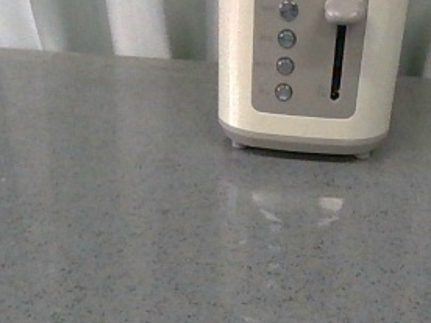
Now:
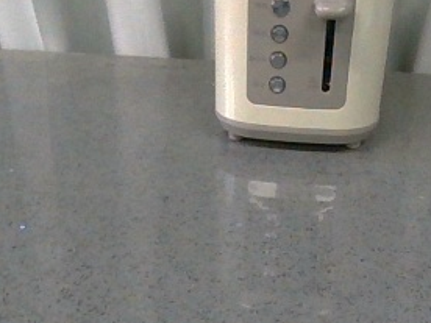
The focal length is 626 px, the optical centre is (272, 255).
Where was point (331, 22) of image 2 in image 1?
[342, 28]
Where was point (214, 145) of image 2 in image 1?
[217, 154]
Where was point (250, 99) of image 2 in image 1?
[255, 106]
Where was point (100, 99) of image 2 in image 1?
[99, 102]
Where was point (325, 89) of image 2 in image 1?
[334, 97]
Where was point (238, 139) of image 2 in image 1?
[241, 148]
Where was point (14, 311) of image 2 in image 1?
out of view
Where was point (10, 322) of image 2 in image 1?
out of view
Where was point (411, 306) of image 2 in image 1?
out of view
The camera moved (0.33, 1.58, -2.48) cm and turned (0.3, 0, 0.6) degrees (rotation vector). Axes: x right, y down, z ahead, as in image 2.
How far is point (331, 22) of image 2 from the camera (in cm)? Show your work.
In image 1: (342, 28)
Lens distortion: small
Corrected for the turn = (342, 28) rotated by (-0.3, 0, -0.6) degrees = (340, 31)
Disparity in x = 340 − 331 = 9 px, too small to triangulate
Estimated depth ≈ 50.2 cm
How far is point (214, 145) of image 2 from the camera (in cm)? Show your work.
In image 1: (217, 154)
Lens distortion: small
Corrected for the turn = (217, 154) rotated by (-0.3, 0, -0.6) degrees = (216, 158)
Disparity in y = 158 − 145 = 13 px
Pixels from centre = 158 − 255 = -97 px
Depth = (focal length × move down − pixels from centre × move ahead) / disparity = (626 × 1.58 − (-97) × (-2.48)) / 13 = (989.08 − 240.56) / 13 = 748.52 / 13 = 57.6 cm
